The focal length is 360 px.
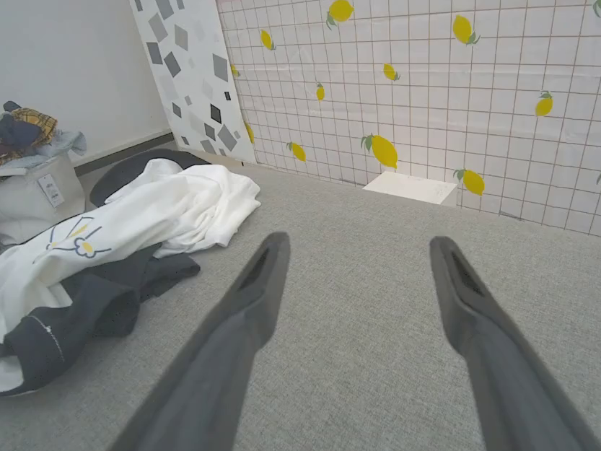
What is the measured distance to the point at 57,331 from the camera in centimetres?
25.6

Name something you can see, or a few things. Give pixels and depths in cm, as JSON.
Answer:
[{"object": "garment", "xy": [100, 242], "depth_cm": 31.9}]

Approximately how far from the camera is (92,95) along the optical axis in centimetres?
183.0

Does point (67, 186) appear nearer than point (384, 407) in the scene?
No

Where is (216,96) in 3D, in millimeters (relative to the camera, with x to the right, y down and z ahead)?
(-314, -488, 1375)

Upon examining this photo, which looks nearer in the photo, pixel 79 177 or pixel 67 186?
pixel 67 186

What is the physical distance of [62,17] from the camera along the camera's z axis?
5.377ft

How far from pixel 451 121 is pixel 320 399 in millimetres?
781

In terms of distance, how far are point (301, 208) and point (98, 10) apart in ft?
6.12

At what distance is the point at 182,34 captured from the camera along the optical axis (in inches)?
51.88

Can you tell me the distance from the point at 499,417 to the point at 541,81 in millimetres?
807

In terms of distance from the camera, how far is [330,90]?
3.323 ft

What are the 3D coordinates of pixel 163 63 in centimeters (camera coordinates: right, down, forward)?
(-55.2, -66.1, 149.1)

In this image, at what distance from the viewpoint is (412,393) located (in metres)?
0.21

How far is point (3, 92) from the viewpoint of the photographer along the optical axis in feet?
5.29

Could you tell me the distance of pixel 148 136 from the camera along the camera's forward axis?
206.9cm

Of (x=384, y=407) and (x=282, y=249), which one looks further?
(x=384, y=407)

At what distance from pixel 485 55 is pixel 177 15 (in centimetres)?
108.6
